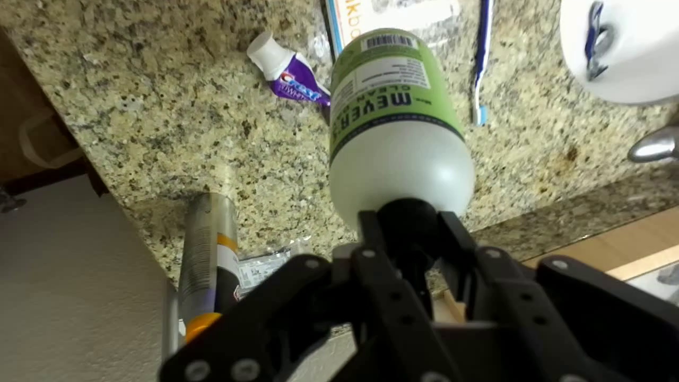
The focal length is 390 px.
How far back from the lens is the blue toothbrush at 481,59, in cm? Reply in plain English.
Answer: The blue toothbrush at 481,59 lies at roughly 42.4 cm from the camera.
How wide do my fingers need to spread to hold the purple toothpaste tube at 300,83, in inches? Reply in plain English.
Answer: To fit around the purple toothpaste tube at 300,83, the fingers should spread 1.7 in.
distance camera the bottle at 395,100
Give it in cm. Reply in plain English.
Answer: The camera sees the bottle at 395,100 at a depth of 17.0 cm.
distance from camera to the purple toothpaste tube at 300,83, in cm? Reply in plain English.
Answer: The purple toothpaste tube at 300,83 lies at roughly 36.7 cm from the camera.
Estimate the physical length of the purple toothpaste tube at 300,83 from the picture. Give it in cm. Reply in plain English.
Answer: At its longest, the purple toothpaste tube at 300,83 measures roughly 7.3 cm.
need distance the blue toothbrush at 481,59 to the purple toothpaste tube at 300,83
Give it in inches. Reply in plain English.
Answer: The distance separating the blue toothbrush at 481,59 and the purple toothpaste tube at 300,83 is roughly 8.0 in.
